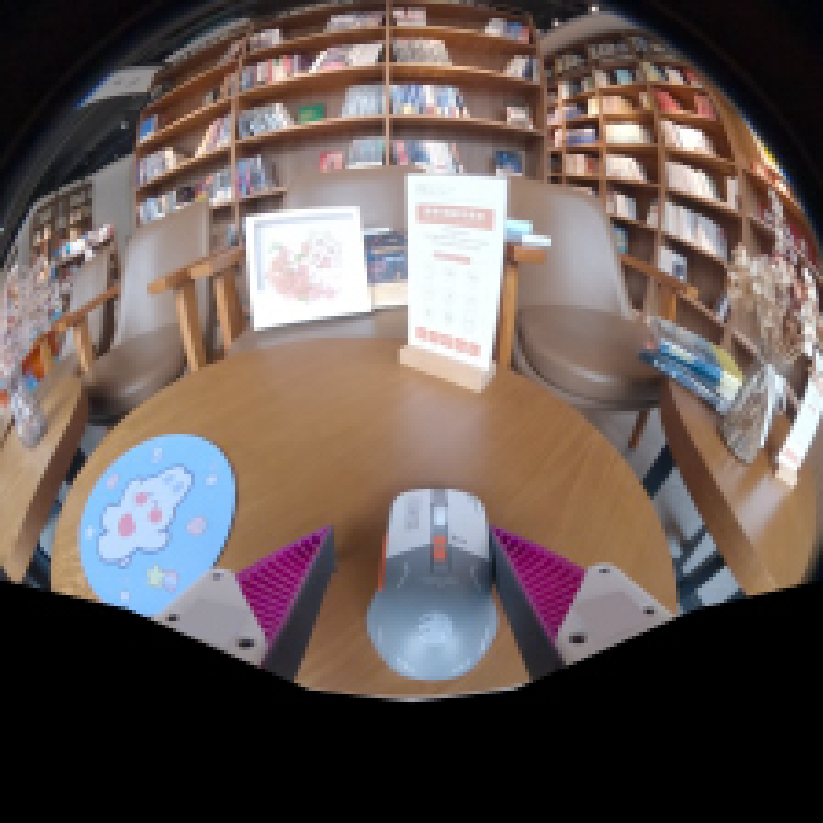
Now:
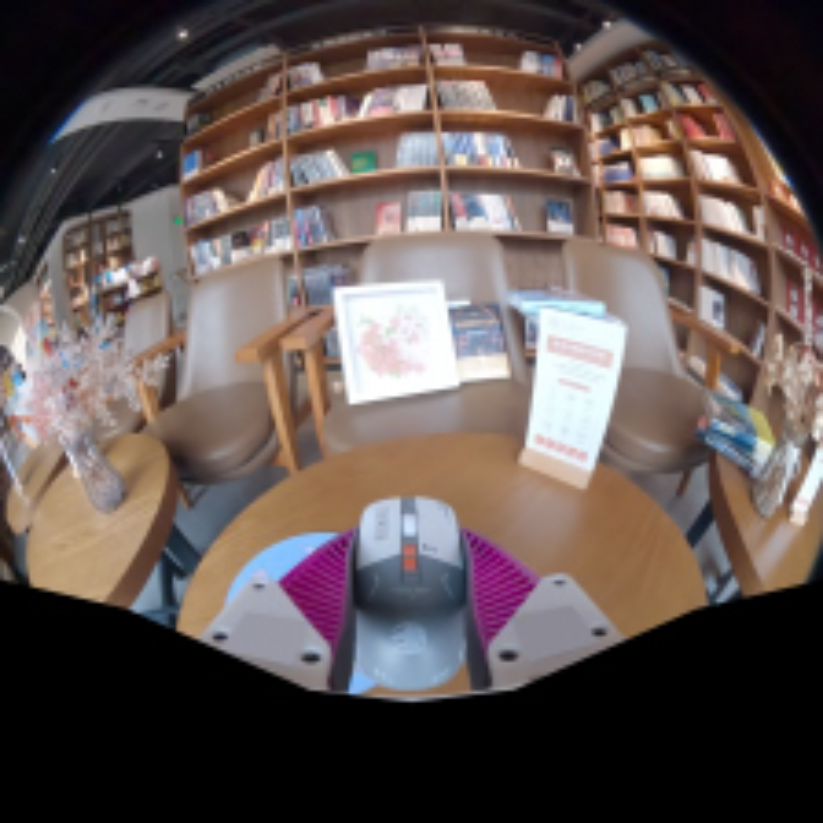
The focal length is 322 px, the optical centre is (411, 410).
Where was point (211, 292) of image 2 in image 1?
[144, 240]
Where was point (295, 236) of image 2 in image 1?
[237, 186]
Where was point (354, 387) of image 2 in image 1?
[260, 312]
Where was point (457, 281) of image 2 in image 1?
[379, 210]
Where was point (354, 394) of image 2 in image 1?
[259, 320]
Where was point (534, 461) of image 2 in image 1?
[417, 360]
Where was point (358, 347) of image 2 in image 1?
[266, 273]
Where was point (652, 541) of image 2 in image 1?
[574, 461]
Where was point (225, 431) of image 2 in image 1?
[141, 369]
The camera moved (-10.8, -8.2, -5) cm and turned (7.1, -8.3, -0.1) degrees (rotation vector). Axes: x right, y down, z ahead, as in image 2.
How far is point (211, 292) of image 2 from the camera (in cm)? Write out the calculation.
Same point in image 1: (144, 240)
Lens distortion: too large to triangulate
Estimated depth: about 93.9 cm
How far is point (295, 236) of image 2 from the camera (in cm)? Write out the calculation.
Same point in image 1: (237, 186)
Lens distortion: too large to triangulate
Estimated depth: about 157.3 cm
